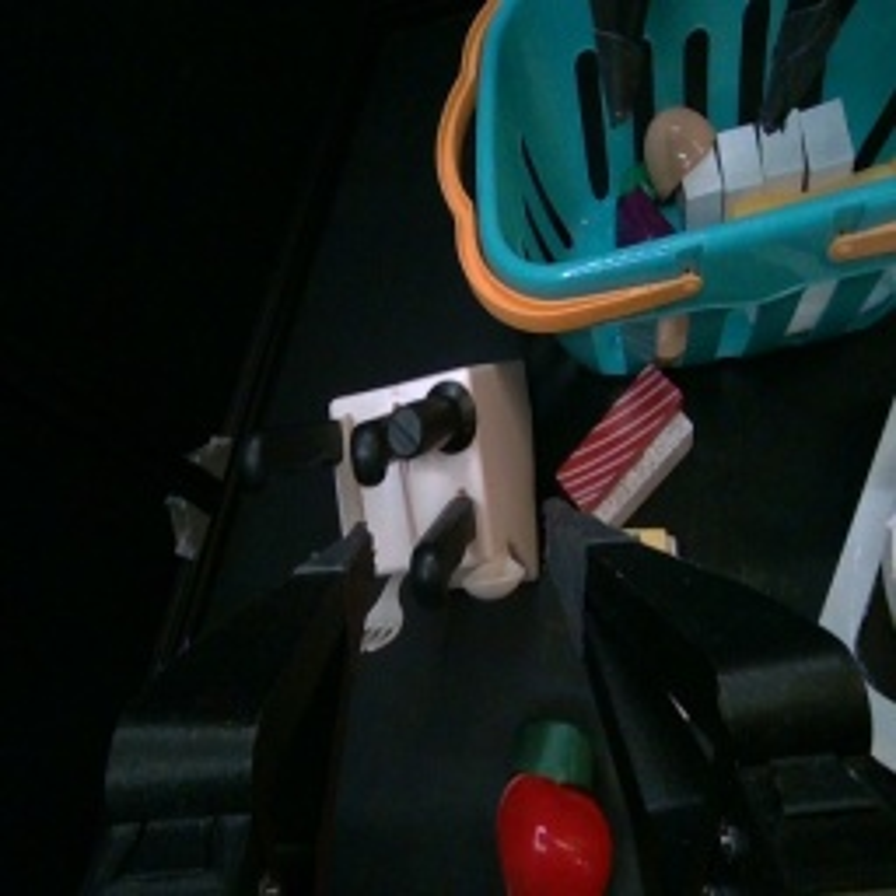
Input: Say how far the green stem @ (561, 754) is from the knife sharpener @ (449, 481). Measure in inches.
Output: Around 4.6 inches
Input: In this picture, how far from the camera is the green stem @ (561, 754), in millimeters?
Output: Around 266 millimeters
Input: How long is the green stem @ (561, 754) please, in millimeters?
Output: Around 37 millimeters
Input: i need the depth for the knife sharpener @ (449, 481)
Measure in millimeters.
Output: Around 245 millimeters
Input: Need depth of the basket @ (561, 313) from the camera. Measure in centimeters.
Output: Around 24.4 centimeters
